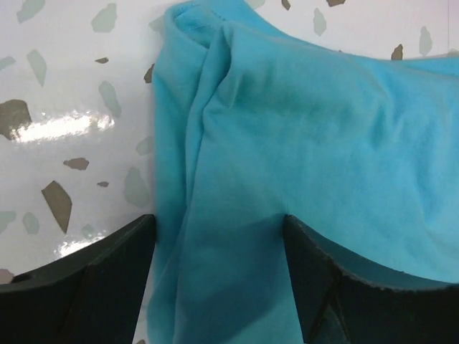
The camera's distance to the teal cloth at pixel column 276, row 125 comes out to 133 mm.
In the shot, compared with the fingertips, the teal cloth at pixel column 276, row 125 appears higher.
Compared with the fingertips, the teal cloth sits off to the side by 29 mm right.
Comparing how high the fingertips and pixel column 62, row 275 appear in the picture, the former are higher.
